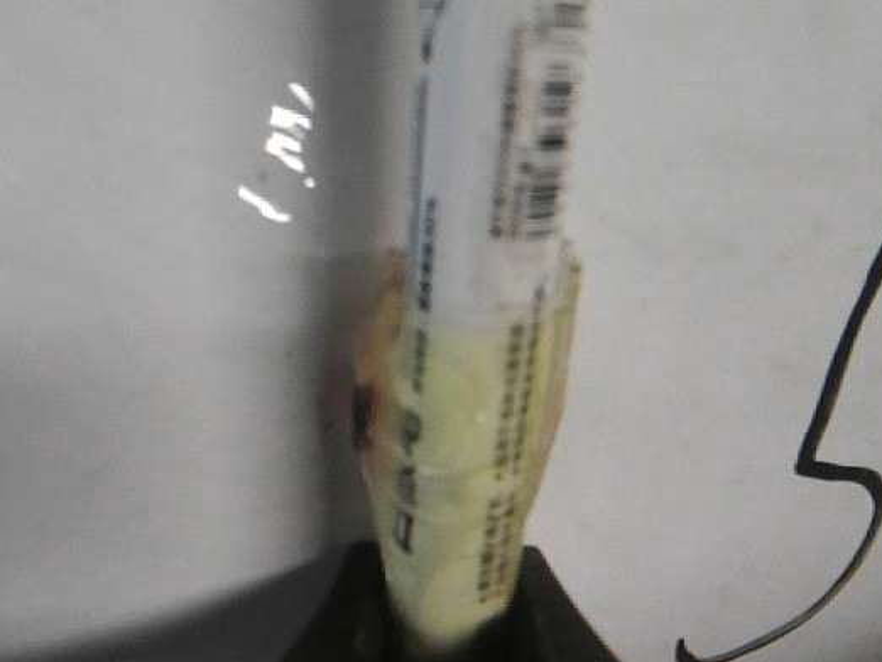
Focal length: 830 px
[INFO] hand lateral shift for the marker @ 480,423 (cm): 0.3 right
